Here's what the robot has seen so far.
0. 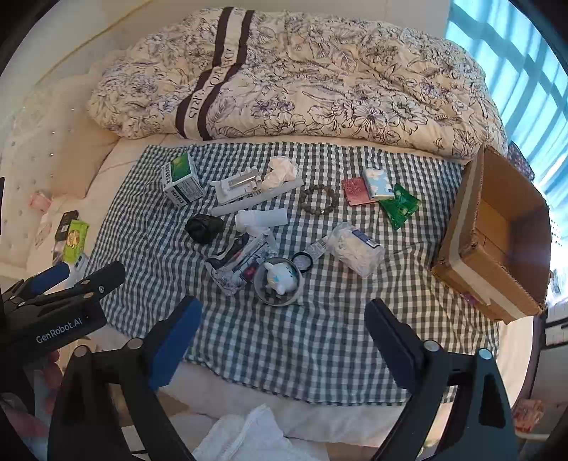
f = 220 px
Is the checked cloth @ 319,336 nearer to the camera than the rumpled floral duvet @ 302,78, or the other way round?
Measured from the camera, the closer of the rumpled floral duvet @ 302,78 and the checked cloth @ 319,336 is the checked cloth.
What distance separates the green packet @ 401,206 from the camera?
Measured from the camera, the green packet @ 401,206 is 406 millimetres away.
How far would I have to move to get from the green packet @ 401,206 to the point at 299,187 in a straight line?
The 3D distance between the green packet @ 401,206 and the point at 299,187 comes to 230 millimetres.
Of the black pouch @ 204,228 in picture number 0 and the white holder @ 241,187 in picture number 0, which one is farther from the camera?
Of the white holder @ 241,187 in picture number 0 and the black pouch @ 204,228 in picture number 0, the one farther from the camera is the white holder.
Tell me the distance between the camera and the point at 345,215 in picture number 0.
Along the camera's viewing axis, the point at 345,215 in picture number 0 is 436 millimetres out.
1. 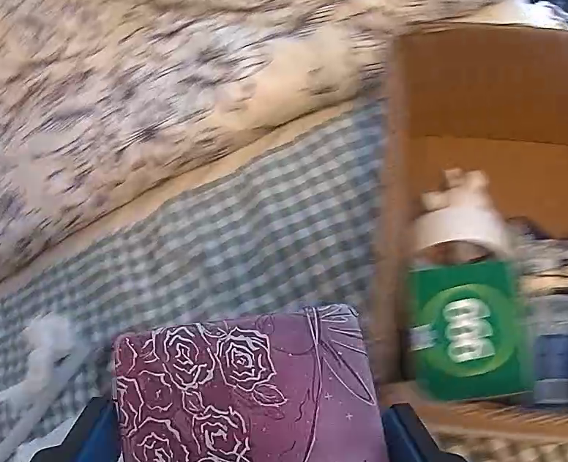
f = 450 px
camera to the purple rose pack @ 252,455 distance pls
The z-distance from the camera to the purple rose pack @ 252,455 is 95 millimetres.
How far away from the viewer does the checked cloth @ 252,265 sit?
Measured from the camera, the checked cloth @ 252,265 is 431 millimetres away.
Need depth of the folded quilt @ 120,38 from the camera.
From the lens, the folded quilt @ 120,38 is about 587 millimetres away.
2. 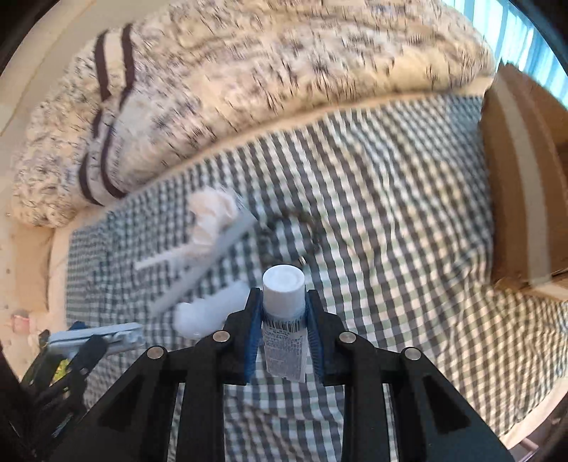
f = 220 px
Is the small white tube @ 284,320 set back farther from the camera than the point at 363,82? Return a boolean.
false
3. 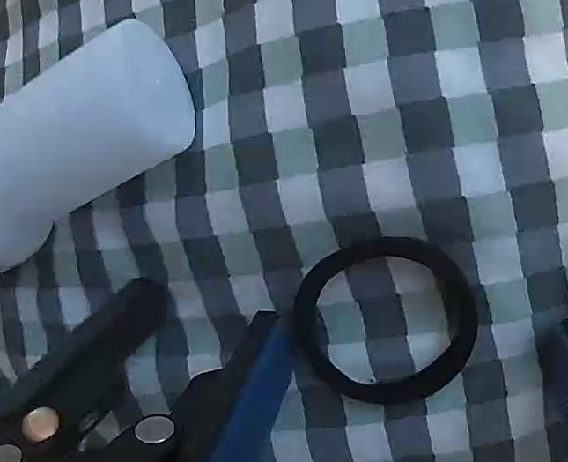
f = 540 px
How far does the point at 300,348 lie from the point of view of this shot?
Looking through the camera, the point at 300,348 is about 123 millimetres away.
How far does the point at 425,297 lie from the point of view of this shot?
Along the camera's viewing axis, the point at 425,297 is 114 millimetres out.
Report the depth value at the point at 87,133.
The depth of the point at 87,133 is 123 millimetres.
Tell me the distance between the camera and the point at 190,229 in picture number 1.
From the lens, the point at 190,229 in picture number 1 is about 469 millimetres away.
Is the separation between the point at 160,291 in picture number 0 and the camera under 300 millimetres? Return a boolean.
false
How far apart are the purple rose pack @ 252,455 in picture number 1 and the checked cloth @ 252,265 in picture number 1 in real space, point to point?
The Euclidean distance from the purple rose pack @ 252,455 in picture number 1 to the checked cloth @ 252,265 in picture number 1 measures 337 millimetres.
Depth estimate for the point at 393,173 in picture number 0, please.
The picture puts the point at 393,173 in picture number 0 at a depth of 443 millimetres.
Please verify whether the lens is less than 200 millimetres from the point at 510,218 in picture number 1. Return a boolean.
false
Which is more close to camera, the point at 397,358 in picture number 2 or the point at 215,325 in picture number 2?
Of the point at 397,358 in picture number 2 and the point at 215,325 in picture number 2, the lower depth value goes to the point at 397,358 in picture number 2.
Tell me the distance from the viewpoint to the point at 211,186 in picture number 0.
The distance from the camera to the point at 211,186 in picture number 0 comes out to 507 millimetres.
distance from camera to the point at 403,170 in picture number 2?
The point at 403,170 in picture number 2 has a depth from the camera of 243 millimetres.
